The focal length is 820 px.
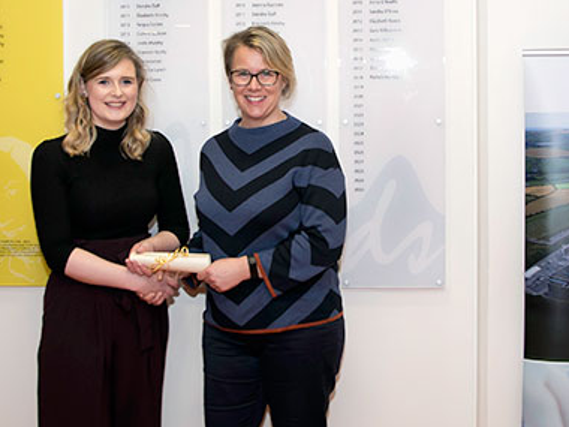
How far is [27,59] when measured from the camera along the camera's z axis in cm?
278

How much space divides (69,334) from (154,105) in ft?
2.85

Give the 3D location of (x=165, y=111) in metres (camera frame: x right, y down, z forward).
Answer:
(-0.40, -0.34, 2.80)

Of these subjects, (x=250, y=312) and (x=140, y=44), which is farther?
(x=140, y=44)

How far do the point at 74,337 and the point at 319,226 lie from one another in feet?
2.56

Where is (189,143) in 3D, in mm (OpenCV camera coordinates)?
(-323, -236, 2792)

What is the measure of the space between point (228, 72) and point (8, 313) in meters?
1.17

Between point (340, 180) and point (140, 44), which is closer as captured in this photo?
point (340, 180)

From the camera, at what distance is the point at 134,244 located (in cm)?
242

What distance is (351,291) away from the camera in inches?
109

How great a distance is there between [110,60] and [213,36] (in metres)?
0.52

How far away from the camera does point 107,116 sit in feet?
7.88

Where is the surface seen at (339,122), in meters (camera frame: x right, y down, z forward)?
(0.18, -0.30, 2.77)

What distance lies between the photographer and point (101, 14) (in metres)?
2.80

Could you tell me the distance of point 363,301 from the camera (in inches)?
109

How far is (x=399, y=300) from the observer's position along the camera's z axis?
2.78m

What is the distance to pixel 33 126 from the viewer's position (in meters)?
2.78

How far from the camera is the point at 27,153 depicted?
9.13 feet

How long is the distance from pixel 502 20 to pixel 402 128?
0.45 meters

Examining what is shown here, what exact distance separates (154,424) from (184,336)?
0.40 meters
